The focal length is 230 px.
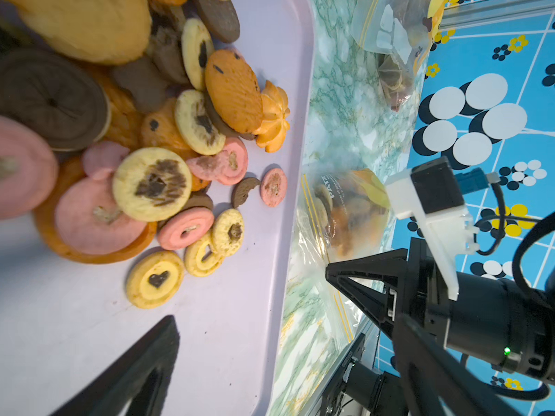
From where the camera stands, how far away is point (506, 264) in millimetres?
571

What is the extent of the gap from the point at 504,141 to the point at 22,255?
0.813m

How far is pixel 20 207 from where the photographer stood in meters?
0.080

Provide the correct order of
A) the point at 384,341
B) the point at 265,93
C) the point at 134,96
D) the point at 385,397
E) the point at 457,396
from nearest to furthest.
the point at 457,396 < the point at 134,96 < the point at 265,93 < the point at 385,397 < the point at 384,341

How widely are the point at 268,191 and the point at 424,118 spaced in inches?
26.15

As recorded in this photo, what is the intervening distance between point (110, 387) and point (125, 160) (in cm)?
7.1

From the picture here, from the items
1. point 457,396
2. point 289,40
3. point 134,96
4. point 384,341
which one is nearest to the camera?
point 457,396

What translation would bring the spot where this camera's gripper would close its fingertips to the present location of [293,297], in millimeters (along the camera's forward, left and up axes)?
(183, -18, -53)

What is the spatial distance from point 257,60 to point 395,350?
0.576ft

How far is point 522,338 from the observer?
0.514 ft

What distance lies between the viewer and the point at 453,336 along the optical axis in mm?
175

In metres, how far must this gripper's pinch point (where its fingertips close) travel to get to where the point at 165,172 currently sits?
0.080

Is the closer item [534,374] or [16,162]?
[16,162]

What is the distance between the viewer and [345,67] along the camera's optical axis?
26.0 cm

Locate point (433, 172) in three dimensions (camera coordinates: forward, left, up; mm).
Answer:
(162, -111, 24)

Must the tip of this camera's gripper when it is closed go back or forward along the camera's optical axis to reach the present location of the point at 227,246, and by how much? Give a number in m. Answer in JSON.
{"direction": "forward", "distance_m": 0.067}

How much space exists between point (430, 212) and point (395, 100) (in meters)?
0.286

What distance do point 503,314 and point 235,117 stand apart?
221 mm

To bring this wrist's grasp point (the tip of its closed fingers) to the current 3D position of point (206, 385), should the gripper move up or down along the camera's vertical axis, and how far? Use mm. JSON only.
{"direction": "down", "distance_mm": 88}

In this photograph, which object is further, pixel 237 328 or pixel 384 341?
pixel 384 341

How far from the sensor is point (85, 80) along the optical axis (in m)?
0.084

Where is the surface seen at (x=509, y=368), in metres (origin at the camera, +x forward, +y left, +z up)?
(0.162, -0.159, -0.103)

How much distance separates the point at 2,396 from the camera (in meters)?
0.101

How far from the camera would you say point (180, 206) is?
0.115 metres

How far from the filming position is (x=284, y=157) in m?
0.205

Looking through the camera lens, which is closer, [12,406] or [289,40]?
[12,406]

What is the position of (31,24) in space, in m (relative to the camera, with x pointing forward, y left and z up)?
(0.071, 0.077, 0.054)
